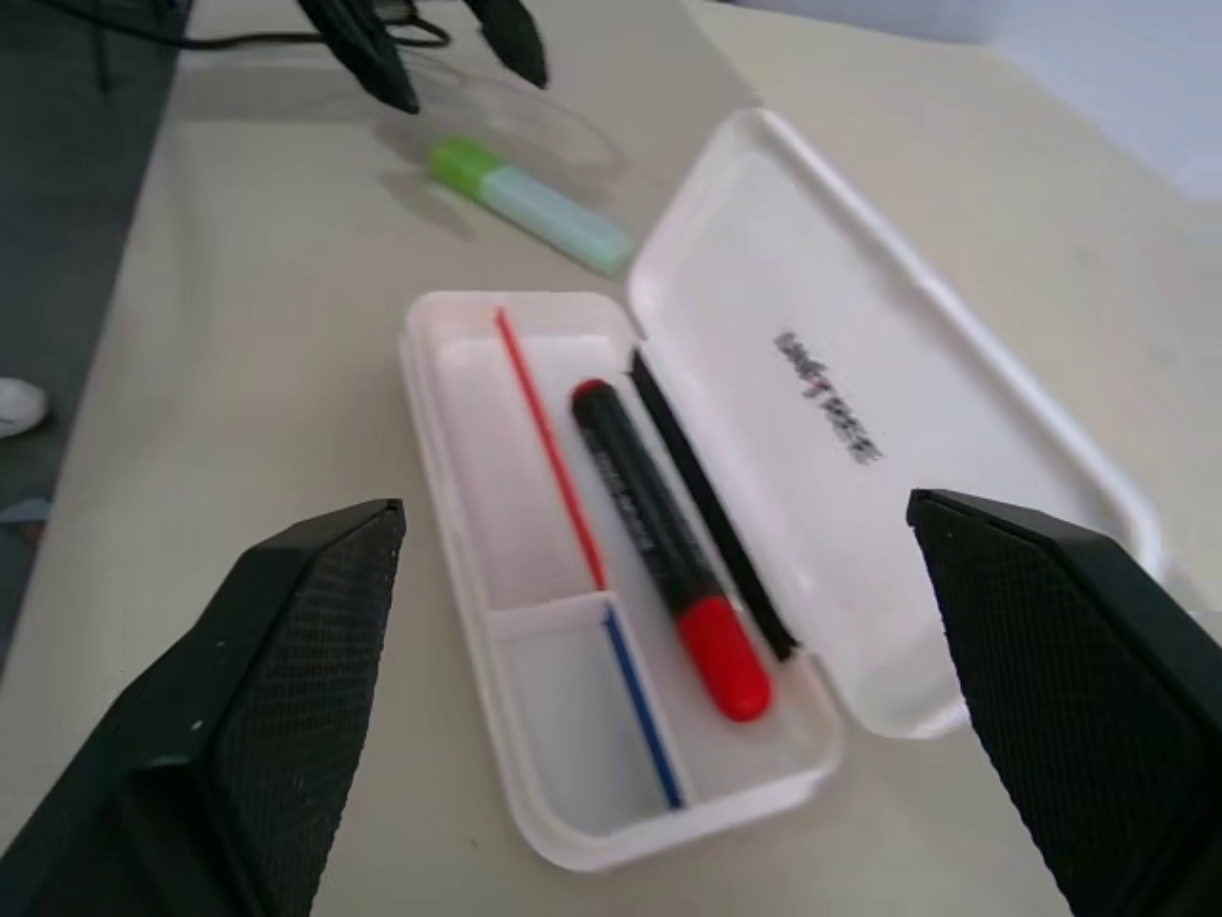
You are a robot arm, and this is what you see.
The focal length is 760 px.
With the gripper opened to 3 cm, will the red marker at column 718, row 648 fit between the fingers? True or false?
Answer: true
